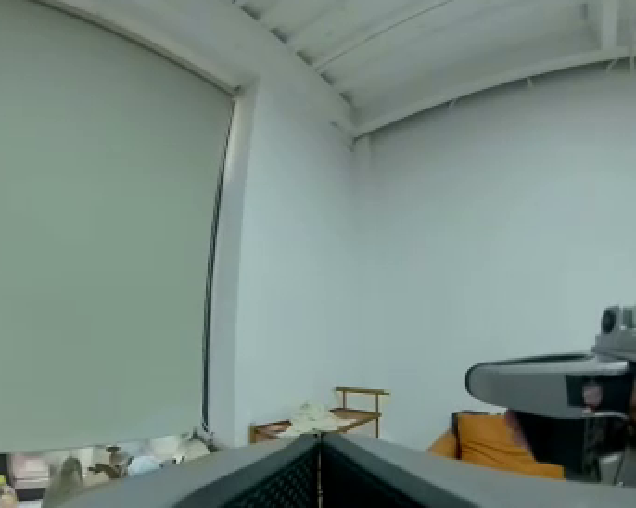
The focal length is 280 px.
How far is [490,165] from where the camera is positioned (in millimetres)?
1700

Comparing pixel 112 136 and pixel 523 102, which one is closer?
pixel 112 136

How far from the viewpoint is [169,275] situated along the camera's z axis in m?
1.23

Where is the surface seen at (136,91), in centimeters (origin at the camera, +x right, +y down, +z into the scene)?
(-92.0, -85.8, 122.6)

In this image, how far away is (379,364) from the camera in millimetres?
1845

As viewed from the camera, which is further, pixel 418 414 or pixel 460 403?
pixel 418 414

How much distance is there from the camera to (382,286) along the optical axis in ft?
6.51

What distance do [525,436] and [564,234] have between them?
1.76 m

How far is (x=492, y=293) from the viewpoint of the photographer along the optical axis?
1.52 meters

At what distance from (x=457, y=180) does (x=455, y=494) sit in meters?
2.08

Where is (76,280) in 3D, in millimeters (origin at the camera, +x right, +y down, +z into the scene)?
(-952, 77, 911)

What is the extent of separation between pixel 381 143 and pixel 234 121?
48.31 inches

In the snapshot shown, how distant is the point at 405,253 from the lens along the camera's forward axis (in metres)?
1.94

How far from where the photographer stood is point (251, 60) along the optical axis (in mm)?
1595

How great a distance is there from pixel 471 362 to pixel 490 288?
46.8 centimetres

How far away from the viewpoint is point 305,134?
1.89 metres

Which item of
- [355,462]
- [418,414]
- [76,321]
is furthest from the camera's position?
[418,414]

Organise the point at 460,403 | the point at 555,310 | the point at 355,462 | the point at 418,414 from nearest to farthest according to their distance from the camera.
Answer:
the point at 355,462 → the point at 555,310 → the point at 460,403 → the point at 418,414

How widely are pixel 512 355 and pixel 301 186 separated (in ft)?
5.34

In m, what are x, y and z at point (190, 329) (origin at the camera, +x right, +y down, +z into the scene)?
(-0.621, 0.351, 1.251)

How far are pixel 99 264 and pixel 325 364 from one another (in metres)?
1.30

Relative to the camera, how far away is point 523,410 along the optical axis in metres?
0.13

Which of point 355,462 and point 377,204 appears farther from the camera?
point 377,204
